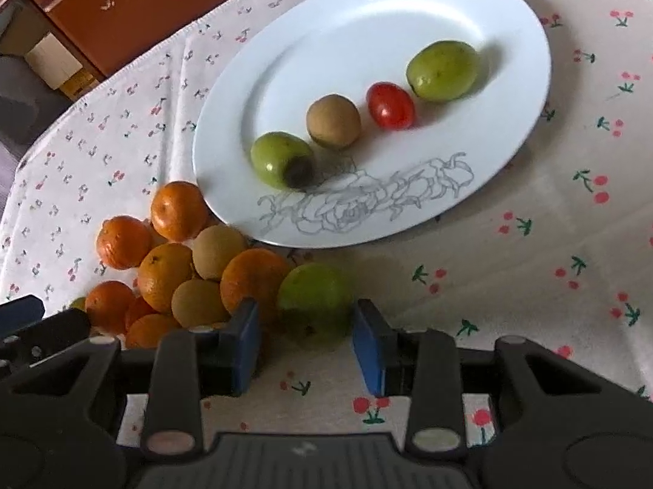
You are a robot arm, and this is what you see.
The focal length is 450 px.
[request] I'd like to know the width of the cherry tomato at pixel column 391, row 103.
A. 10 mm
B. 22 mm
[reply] B
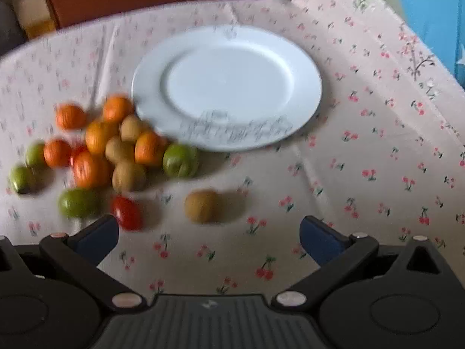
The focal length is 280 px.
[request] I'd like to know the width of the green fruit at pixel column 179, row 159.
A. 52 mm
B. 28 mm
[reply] B
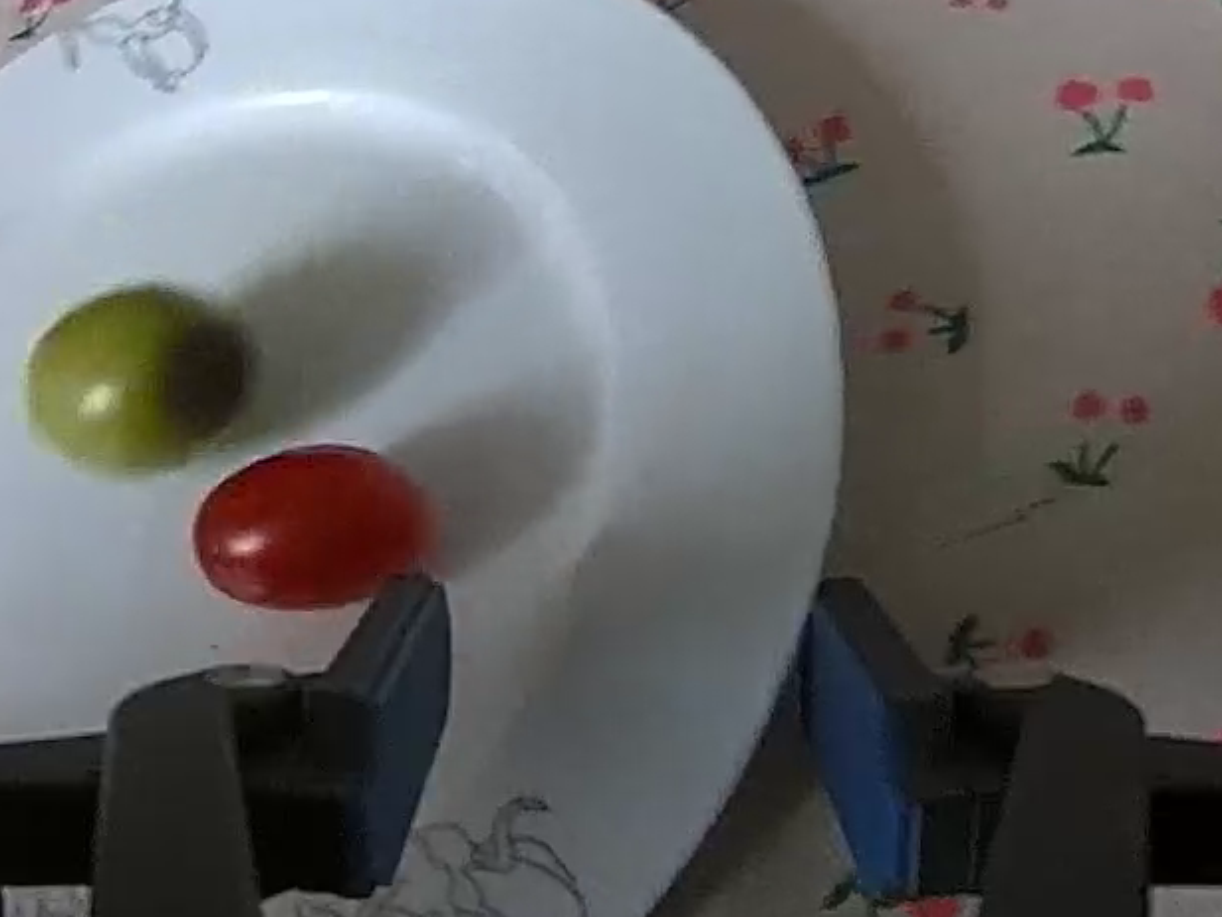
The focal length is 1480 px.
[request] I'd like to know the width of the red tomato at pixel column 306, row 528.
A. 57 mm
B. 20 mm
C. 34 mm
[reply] B
